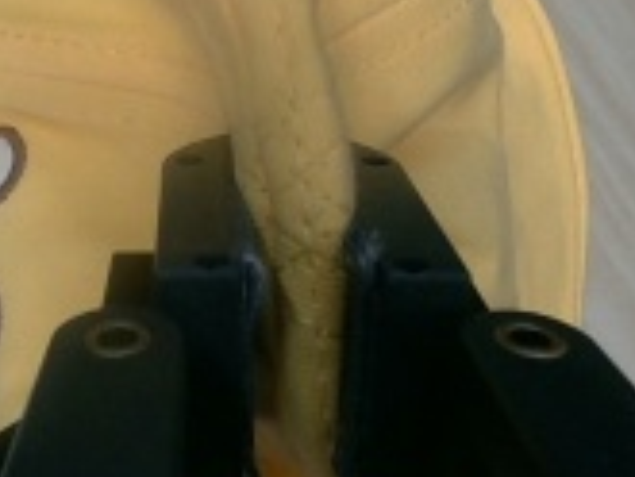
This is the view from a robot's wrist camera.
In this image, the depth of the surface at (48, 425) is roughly 2.4 inches.
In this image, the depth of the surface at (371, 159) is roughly 4.2 inches.
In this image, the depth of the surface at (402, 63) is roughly 5.5 inches.
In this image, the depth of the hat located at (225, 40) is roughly 3.7 inches.
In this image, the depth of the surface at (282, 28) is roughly 3.6 inches.
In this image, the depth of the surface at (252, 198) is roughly 3.8 inches.
